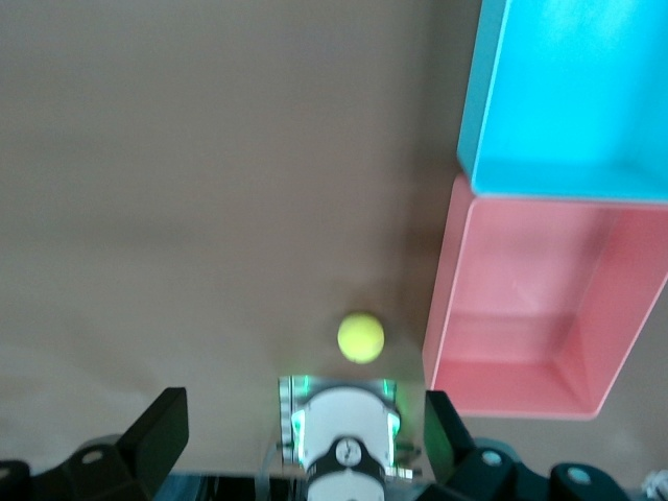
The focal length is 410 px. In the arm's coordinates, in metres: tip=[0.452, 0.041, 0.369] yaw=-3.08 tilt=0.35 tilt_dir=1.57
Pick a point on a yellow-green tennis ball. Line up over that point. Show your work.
Yellow-green tennis ball: pixel (360, 329)
Going straight down, the gripper lands at: (330, 164)
Offset right in the image ≈ 0.039 m
Offset up in the image ≈ -0.233 m
Image right, in the arm's axes = (cos(yaw), sin(yaw)) = (cos(-3.08), sin(-3.08)) = (-0.998, -0.062)
Image up, in the arm's axes = (-sin(yaw), cos(yaw)) = (0.062, -0.998)
Move = offset right × image right + offset up × image up = 0.039 × (-0.998, -0.062) + (-0.233) × (0.062, -0.998) = (-0.053, 0.230) m
Goal = tip + move = (0.452, 0.041) + (-0.053, 0.230) = (0.399, 0.271) m
Length of the move = √((-0.053)² + 0.230²) = 0.236 m
Already lined up (within 0.02 m)? 0.236 ≥ 0.02, so no
